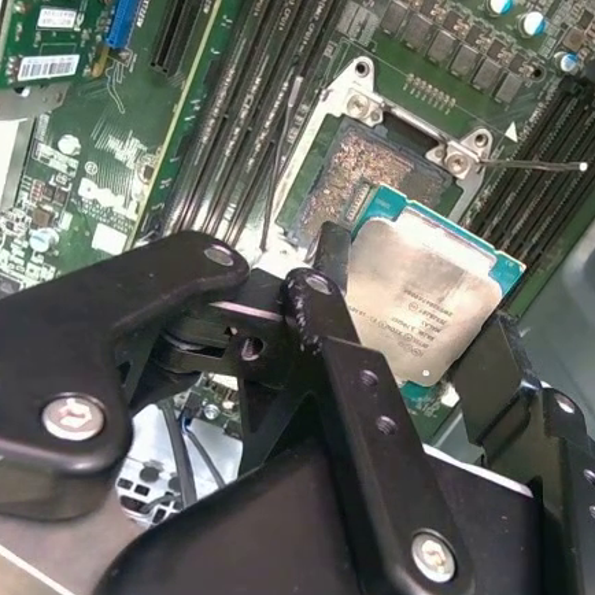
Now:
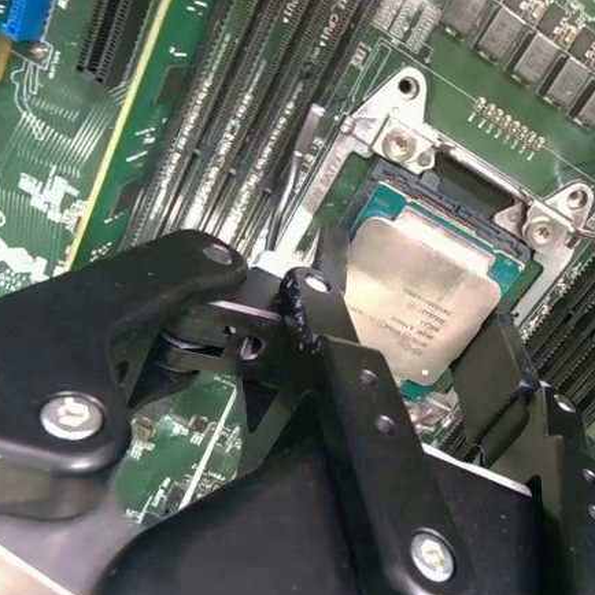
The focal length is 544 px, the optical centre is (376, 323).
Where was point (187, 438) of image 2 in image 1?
hidden
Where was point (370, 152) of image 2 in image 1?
[340, 113]
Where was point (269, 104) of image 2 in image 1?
[272, 84]
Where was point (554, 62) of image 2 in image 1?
[455, 48]
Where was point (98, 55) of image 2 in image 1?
[164, 55]
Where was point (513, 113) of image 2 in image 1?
[432, 83]
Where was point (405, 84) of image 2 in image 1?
[360, 67]
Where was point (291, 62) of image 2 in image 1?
[285, 56]
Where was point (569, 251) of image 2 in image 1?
[480, 177]
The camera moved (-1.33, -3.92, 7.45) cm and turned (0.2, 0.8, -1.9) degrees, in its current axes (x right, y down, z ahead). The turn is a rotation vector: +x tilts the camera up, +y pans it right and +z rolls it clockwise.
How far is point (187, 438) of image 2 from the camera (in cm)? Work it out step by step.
Same point in image 1: hidden, so can't triangulate
Estimated depth: about 19.0 cm
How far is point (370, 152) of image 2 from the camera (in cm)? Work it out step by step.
Same point in image 1: (340, 113)
Lens distortion: small
Corrected for the turn = (340, 113) rotated by (-0.2, -0.8, 1.9) degrees = (339, 114)
Disparity in y = 114 - 152 = -38 px
Pixels from centre = 114 - 323 = -209 px
Depth = (focal length * move down - pixels from centre * move ahead) / disparity = (544 * (-3.92) - (-209) * 7.45) / (-38) = (-2132.48 - (-1557.05)) / (-38) = -575.43 / (-38) = 15.1 cm
